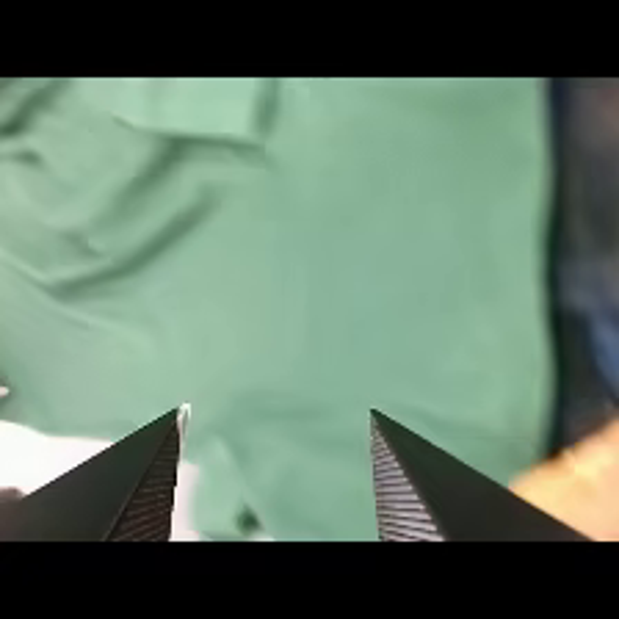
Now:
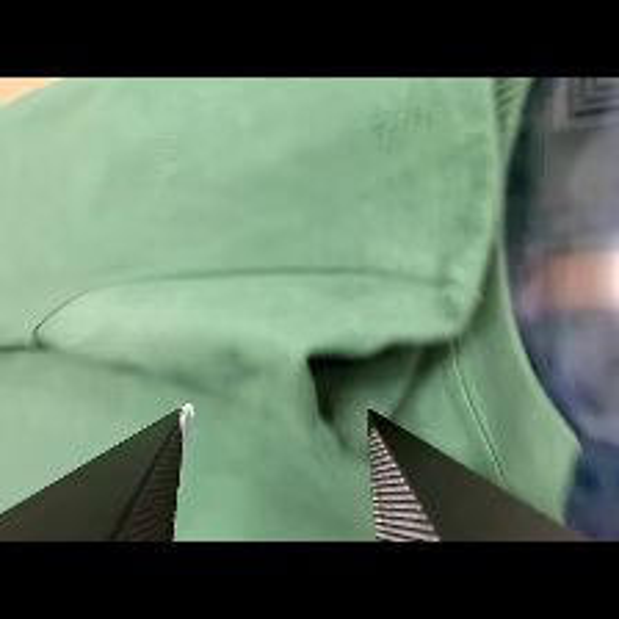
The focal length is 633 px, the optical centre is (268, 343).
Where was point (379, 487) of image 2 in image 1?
on the gripper
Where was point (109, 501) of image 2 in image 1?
on the gripper
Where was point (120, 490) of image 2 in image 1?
on the gripper
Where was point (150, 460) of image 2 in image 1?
on the gripper
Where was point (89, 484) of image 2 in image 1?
on the gripper
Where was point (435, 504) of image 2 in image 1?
on the gripper
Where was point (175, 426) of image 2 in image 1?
on the gripper
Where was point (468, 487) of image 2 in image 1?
on the gripper
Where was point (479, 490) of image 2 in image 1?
on the gripper
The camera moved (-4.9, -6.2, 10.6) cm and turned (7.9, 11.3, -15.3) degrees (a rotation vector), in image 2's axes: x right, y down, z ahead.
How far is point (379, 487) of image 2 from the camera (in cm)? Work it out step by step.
Same point in image 1: it moves with the camera, so can't triangulate
Estimated depth ~ 15.3 cm
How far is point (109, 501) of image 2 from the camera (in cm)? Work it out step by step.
Same point in image 1: it moves with the camera, so can't triangulate
Estimated depth ~ 11.2 cm
